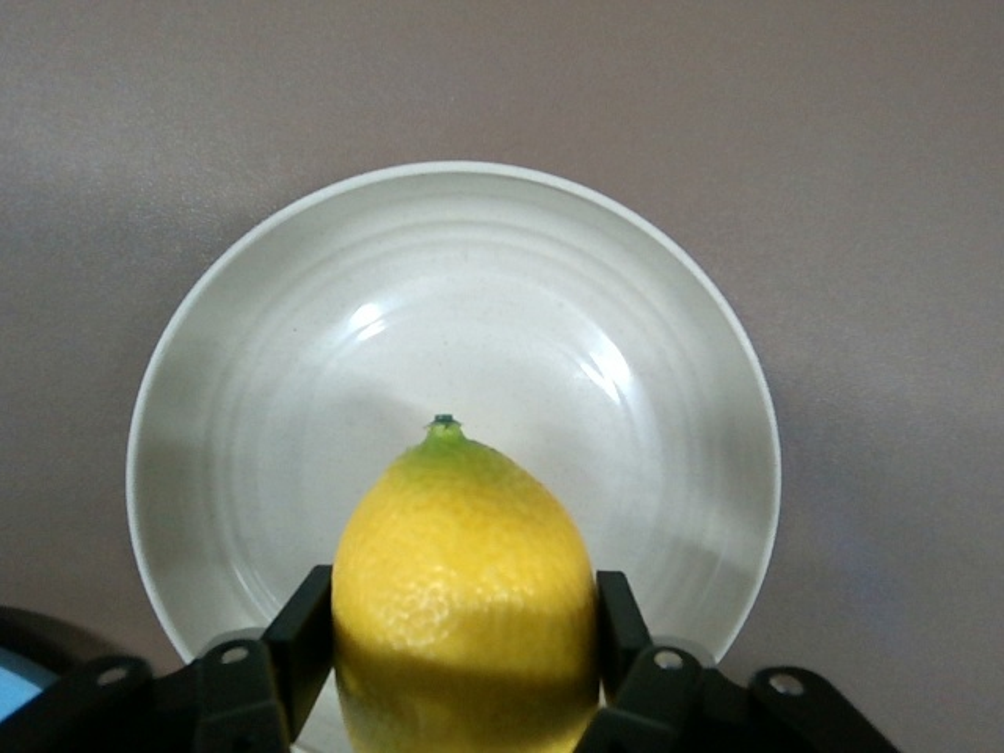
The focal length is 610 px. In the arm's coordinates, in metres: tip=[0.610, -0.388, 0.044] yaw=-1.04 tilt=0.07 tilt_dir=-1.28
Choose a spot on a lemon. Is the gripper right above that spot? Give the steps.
Lemon: at (465, 592)
Where the gripper would land: (468, 613)
Error right in the image: about 0.000 m
Error up in the image: about 0.024 m
Image right, in the arm's axes = (cos(yaw), sin(yaw)) = (cos(-1.04), sin(-1.04)) = (0.506, -0.862)
Image up, in the arm's axes = (-sin(yaw), cos(yaw)) = (0.862, 0.506)
Move = error right * image right + error up * image up = 0.000 * (0.506, -0.862) + 0.024 * (0.862, 0.506) = (0.021, 0.012) m
Goal = tip + move = (0.610, -0.388) + (0.021, 0.012) = (0.631, -0.376) m
Distance to move = sqrt(0.021^2 + 0.012^2) = 0.024 m
Lined up (within 0.02 m)? 0.024 >= 0.02, so no
